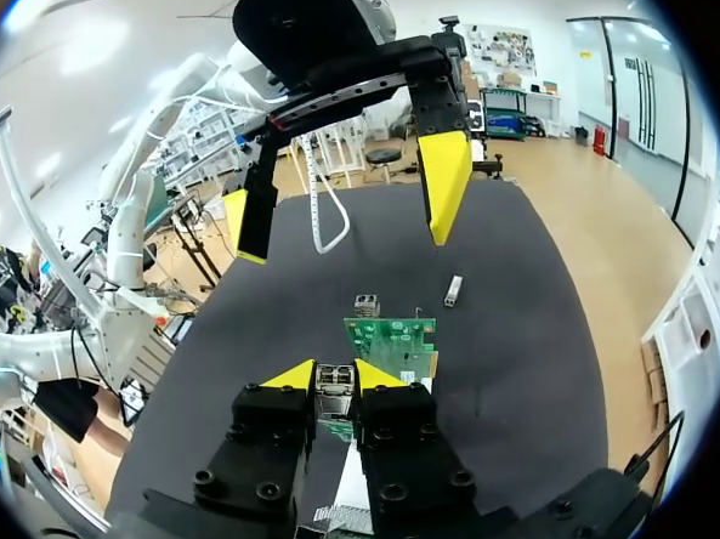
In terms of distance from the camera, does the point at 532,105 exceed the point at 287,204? yes
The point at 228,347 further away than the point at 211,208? no
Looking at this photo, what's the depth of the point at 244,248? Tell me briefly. It's about 11.7 cm away.
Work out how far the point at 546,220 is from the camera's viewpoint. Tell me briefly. Maybe 151.5 cm.
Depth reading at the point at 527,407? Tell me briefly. I'd estimate 21.1 cm.
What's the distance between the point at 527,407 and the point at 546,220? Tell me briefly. I get 185.0 cm.
